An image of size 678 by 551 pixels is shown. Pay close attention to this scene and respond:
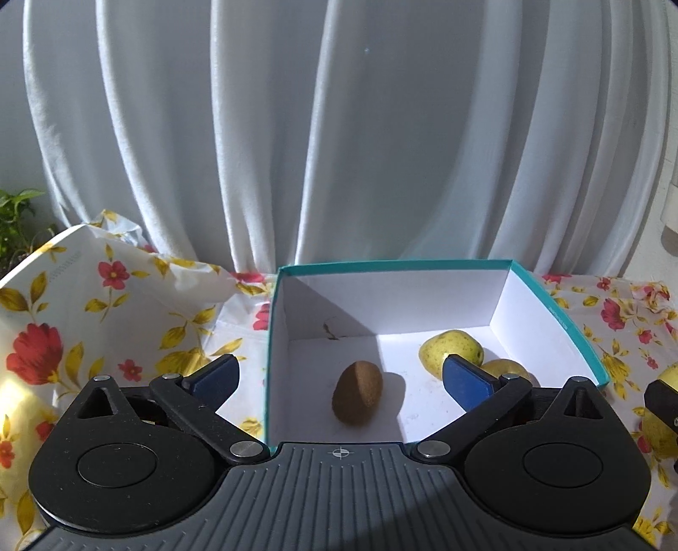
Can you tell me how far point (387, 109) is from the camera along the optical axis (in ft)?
1.229

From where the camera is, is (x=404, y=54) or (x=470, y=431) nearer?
(x=470, y=431)

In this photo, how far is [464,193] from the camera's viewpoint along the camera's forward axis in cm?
46.2

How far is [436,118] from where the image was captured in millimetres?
393

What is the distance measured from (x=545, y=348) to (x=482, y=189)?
27.1 cm

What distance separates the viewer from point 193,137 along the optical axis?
1.299 feet

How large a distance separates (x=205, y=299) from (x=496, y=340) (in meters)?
0.400

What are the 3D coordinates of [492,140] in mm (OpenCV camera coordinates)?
(229, -201, 405)

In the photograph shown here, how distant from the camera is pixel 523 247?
1.663ft

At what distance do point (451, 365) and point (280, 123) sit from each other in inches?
14.42

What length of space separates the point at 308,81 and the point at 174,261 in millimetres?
294

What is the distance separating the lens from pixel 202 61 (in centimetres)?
32.9

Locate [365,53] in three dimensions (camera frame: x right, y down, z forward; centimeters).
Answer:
(3.2, -27.1, 31.9)

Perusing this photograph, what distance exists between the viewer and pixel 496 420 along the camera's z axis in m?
0.065

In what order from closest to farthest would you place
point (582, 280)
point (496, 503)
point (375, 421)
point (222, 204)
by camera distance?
point (496, 503) → point (375, 421) → point (222, 204) → point (582, 280)

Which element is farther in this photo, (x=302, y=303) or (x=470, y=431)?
(x=302, y=303)

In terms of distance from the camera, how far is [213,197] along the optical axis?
17.69 inches

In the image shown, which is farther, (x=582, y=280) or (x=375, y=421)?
(x=582, y=280)

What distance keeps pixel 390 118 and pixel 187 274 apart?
0.339 meters

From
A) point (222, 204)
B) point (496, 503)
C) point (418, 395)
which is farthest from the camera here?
point (222, 204)

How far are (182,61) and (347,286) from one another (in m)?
0.379

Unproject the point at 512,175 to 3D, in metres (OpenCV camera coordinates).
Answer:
(0.282, -0.163, 0.447)

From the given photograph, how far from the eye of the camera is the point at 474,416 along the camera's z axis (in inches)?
2.71
